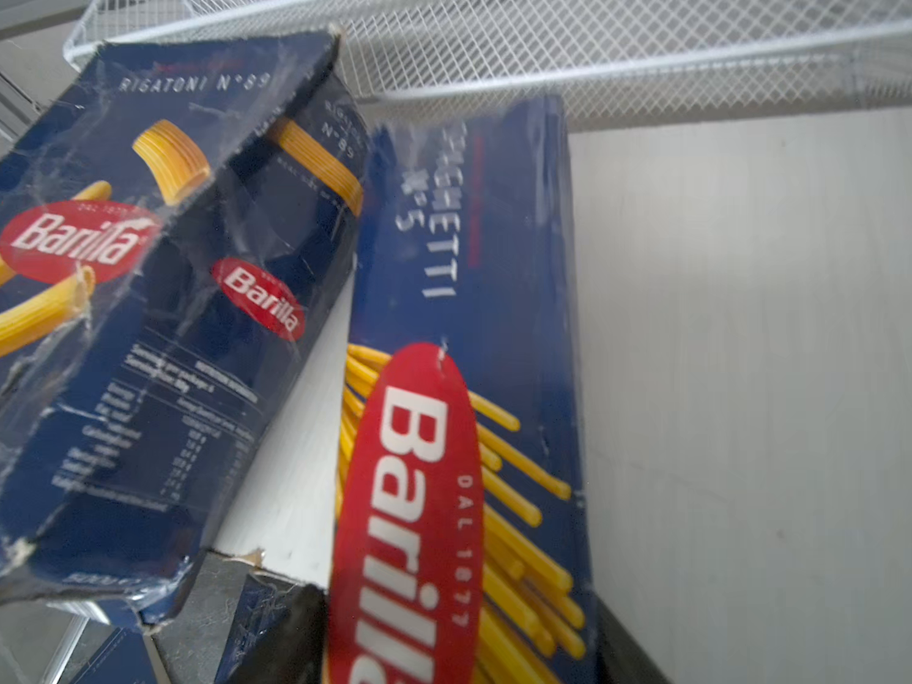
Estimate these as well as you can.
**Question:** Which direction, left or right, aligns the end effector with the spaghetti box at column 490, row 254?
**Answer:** right

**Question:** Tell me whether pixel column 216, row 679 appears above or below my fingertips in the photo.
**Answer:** below

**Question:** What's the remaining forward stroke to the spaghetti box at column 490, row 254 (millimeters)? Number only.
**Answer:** 30

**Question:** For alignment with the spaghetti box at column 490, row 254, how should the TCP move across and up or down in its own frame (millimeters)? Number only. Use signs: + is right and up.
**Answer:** [11, 67]

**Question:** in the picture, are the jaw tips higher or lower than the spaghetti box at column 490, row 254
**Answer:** lower

